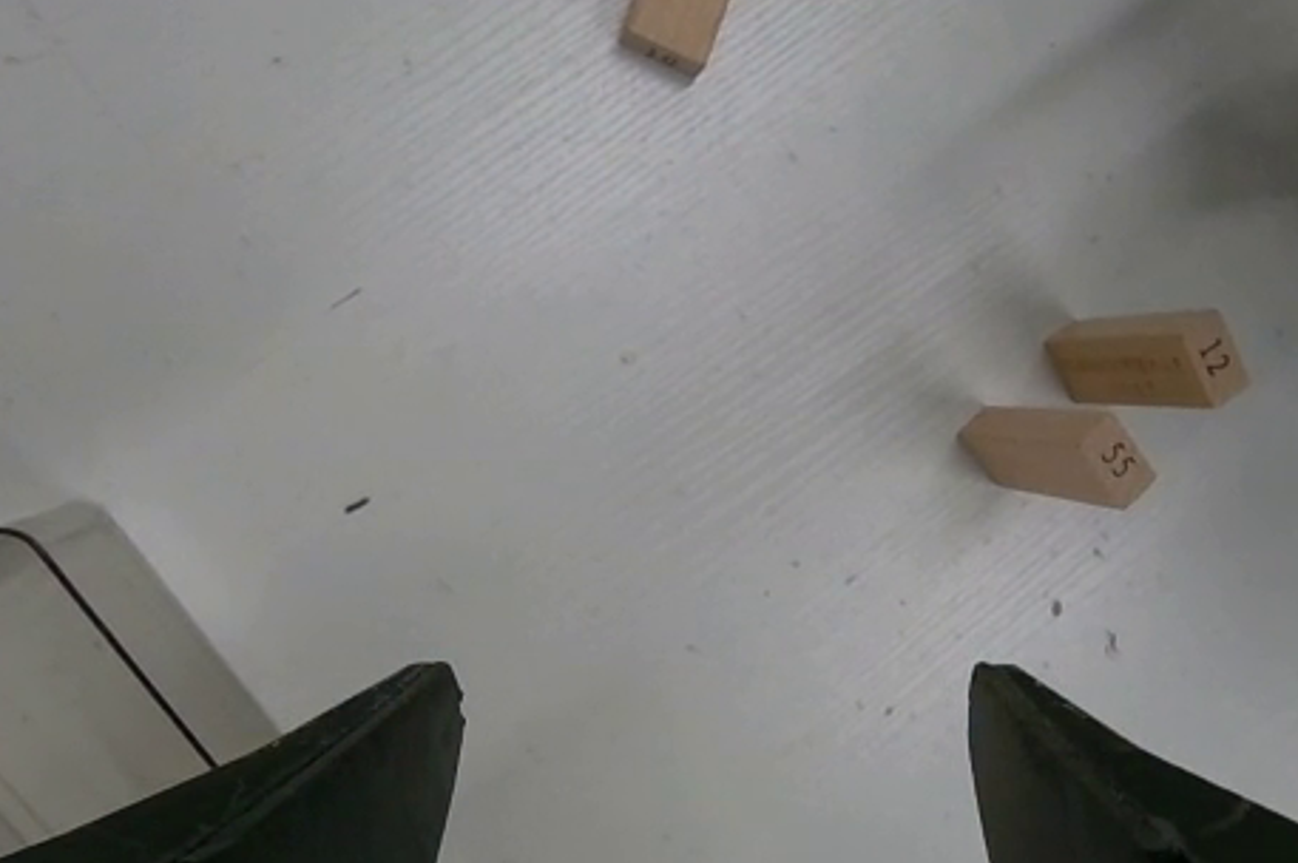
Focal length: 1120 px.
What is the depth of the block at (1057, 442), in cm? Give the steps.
Physical size ~ 2.6 cm
Endpoints: (1057, 410), (1057, 495)
Apparent size = 495 - 410 = 85 px
Distance = focal length * physical size / apparent size = 1120 * 2.6 / 85 = 34.3 cm
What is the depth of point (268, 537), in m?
0.320
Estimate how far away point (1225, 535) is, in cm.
40.5
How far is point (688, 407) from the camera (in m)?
0.346
